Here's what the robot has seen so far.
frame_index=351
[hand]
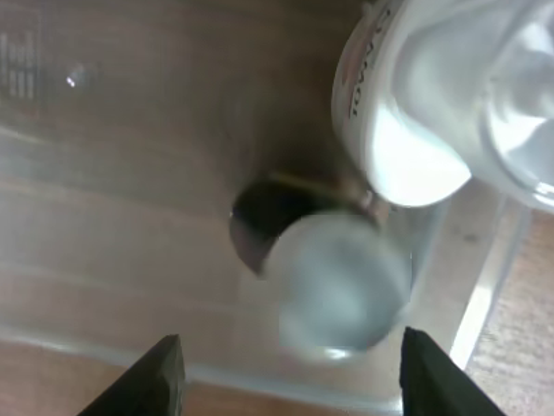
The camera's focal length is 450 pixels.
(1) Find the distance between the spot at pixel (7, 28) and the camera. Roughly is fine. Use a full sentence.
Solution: The camera is separated from the spot at pixel (7, 28) by 199 millimetres.
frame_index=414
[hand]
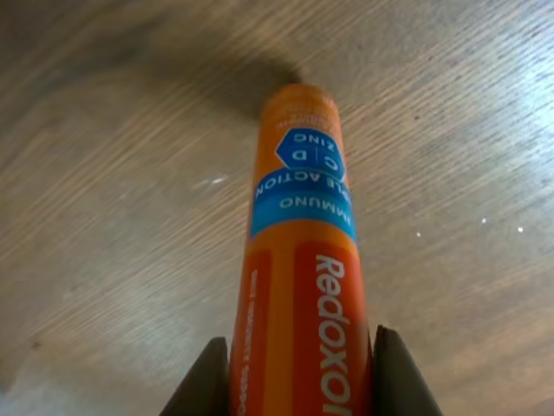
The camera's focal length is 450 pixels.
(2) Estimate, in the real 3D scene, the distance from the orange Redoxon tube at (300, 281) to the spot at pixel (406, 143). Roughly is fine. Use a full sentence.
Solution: The orange Redoxon tube at (300, 281) and the spot at pixel (406, 143) are 112 millimetres apart.
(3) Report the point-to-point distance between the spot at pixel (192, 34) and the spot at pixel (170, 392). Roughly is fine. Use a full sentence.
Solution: As the crow flies, the spot at pixel (192, 34) to the spot at pixel (170, 392) is 212 millimetres.
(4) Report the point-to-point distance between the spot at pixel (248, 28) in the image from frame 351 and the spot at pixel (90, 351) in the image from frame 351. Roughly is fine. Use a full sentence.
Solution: A string stretched from the spot at pixel (248, 28) in the image from frame 351 to the spot at pixel (90, 351) in the image from frame 351 would measure 193 millimetres.
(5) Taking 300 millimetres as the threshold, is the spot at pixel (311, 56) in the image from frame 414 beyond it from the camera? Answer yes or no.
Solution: No
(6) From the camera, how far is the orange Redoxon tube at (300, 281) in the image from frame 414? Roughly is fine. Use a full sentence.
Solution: The scene depth at the orange Redoxon tube at (300, 281) in the image from frame 414 is 83 millimetres.
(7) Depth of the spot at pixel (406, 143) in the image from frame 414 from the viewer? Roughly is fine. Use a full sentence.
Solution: The spot at pixel (406, 143) in the image from frame 414 has a depth from the camera of 177 millimetres.
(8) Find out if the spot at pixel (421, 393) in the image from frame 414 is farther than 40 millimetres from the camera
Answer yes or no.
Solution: Yes
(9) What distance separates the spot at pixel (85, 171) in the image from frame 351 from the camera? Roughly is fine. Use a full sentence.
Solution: The depth of the spot at pixel (85, 171) in the image from frame 351 is 218 millimetres.
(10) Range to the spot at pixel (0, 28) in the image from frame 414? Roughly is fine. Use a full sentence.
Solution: The camera is separated from the spot at pixel (0, 28) in the image from frame 414 by 156 millimetres.
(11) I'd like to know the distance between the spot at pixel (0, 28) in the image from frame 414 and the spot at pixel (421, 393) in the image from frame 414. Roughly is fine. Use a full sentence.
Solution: Between the spot at pixel (0, 28) in the image from frame 414 and the spot at pixel (421, 393) in the image from frame 414, the distance is 177 millimetres.
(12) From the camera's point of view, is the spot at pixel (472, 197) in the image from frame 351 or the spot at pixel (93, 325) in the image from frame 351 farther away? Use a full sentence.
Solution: Comparing how far the spot at pixel (93, 325) in the image from frame 351 and the spot at pixel (472, 197) in the image from frame 351 are from the camera, the farther is the spot at pixel (93, 325) in the image from frame 351.
